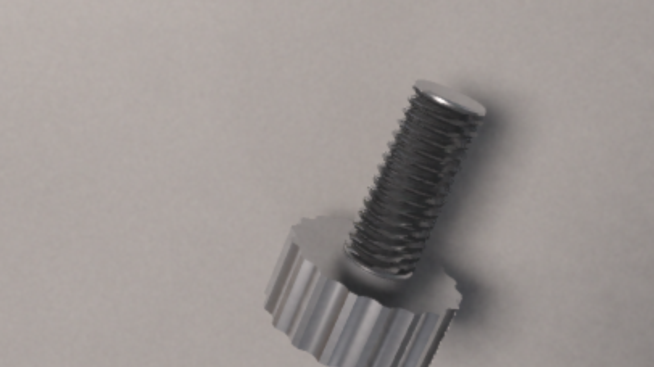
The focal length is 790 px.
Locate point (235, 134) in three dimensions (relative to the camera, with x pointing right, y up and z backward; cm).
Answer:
(-2.5, 1.4, -22.5)

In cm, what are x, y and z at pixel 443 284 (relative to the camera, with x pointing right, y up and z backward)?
(3.1, -2.7, -21.0)

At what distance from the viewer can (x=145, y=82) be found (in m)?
0.222

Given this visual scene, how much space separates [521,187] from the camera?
0.729 feet

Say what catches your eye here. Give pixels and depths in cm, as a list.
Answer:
- bolt (374, 271): 19.7 cm

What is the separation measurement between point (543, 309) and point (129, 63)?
0.453 feet

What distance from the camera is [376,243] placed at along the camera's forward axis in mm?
197

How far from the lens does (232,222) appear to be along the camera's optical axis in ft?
0.764

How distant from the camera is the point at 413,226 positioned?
0.195 metres

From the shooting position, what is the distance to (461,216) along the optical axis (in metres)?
0.226

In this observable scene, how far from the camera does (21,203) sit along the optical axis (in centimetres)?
23.7

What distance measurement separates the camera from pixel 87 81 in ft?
0.734
